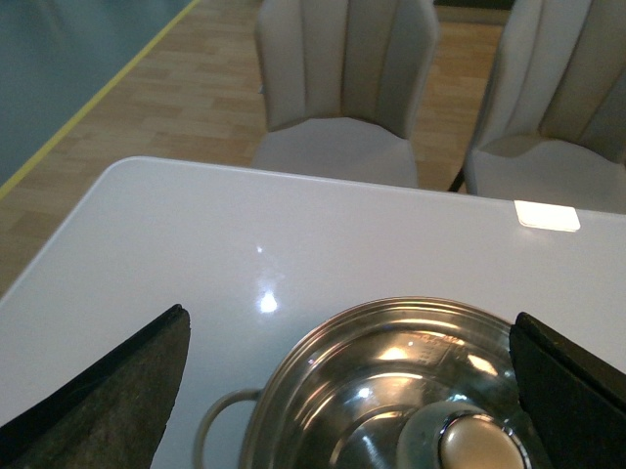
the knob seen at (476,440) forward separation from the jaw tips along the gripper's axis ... 1.5 inches
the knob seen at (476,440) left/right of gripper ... Right
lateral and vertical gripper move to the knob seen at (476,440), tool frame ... 2.9 inches to the right, then 4.4 inches down
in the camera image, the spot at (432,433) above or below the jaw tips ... Below
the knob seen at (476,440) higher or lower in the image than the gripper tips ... Lower
